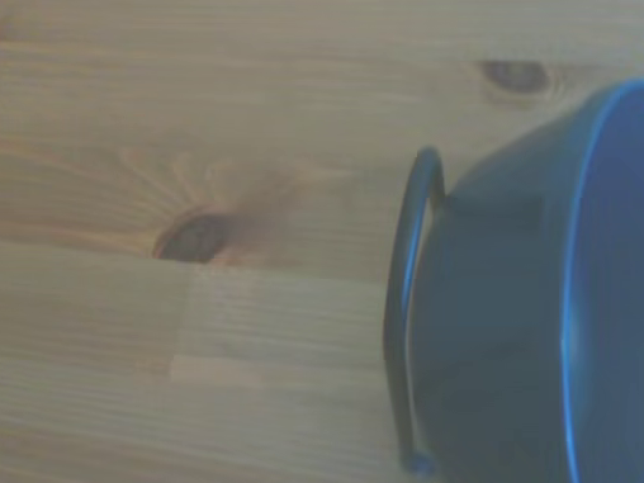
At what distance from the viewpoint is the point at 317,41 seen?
32.7cm

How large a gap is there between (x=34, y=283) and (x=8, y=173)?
53mm

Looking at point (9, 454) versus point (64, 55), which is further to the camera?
point (64, 55)

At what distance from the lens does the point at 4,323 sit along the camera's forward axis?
12.20 inches

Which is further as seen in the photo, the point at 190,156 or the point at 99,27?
the point at 99,27

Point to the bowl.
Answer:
[549, 347]

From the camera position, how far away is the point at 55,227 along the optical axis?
320mm

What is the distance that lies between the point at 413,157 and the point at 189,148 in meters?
0.09

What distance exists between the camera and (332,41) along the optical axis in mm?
326

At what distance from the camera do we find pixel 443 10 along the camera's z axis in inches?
12.66

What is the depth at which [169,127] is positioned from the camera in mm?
327

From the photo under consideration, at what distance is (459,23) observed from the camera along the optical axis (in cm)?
31.9

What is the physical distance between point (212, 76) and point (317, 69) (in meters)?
0.04

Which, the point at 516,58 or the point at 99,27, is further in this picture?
the point at 99,27

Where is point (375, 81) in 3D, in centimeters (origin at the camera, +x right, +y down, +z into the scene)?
(2.2, -6.4, 31.7)

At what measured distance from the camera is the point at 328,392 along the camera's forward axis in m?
0.28

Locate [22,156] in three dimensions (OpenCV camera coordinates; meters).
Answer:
(-0.129, -0.037, 0.334)

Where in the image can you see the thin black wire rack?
(405, 322)

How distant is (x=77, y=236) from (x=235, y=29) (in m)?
0.11
